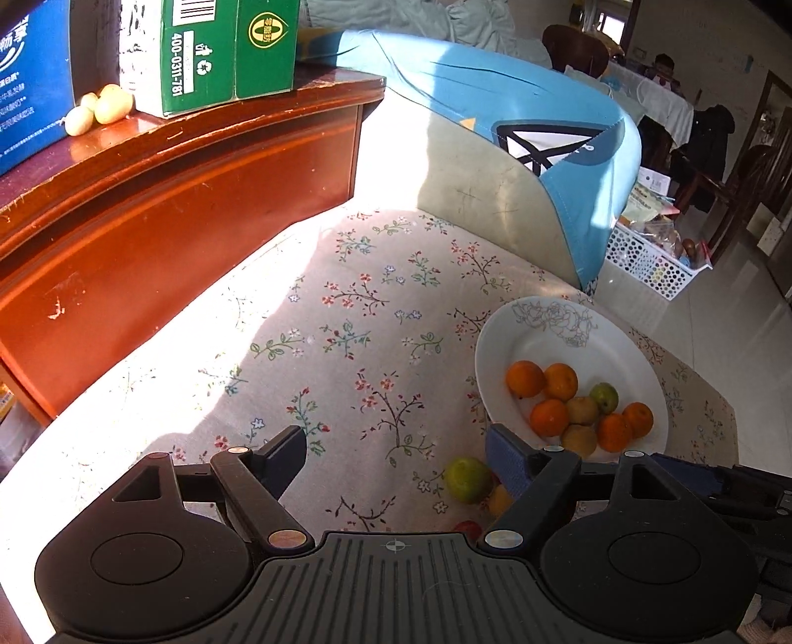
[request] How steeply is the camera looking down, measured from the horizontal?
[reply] Roughly 47 degrees
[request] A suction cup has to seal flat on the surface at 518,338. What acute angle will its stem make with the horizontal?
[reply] Roughly 75 degrees
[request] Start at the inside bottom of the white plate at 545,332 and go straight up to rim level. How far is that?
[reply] Roughly 0.4 inches
